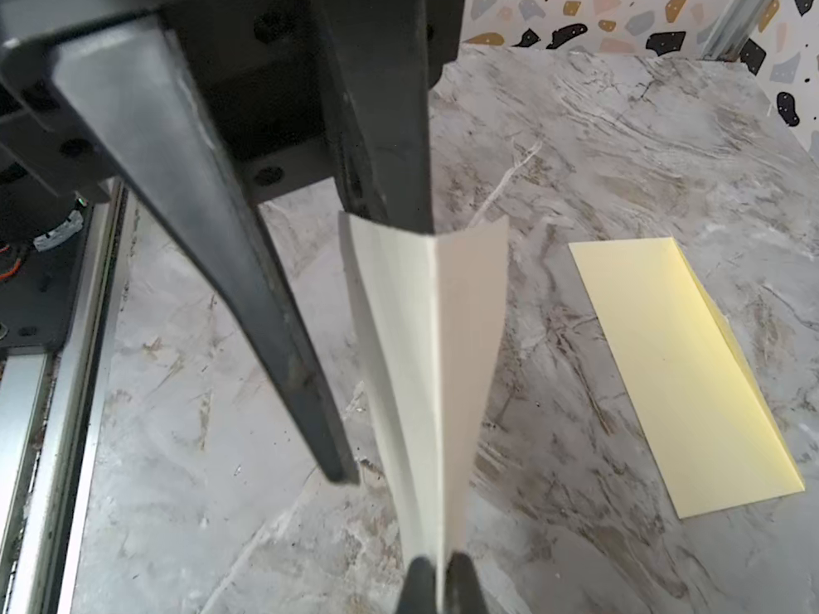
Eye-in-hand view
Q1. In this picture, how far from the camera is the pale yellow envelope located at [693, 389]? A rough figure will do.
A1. Roughly 17 inches from the viewpoint.

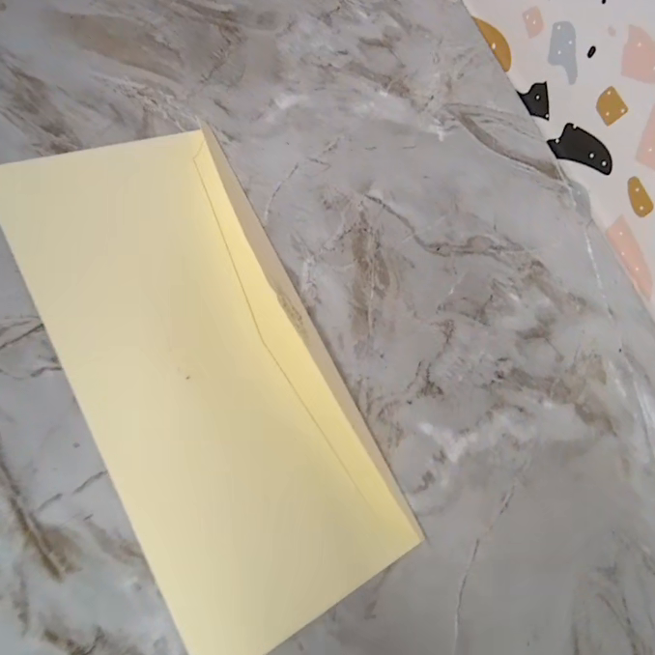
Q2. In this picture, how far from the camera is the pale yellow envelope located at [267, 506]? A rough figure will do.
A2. Roughly 11 inches from the viewpoint.

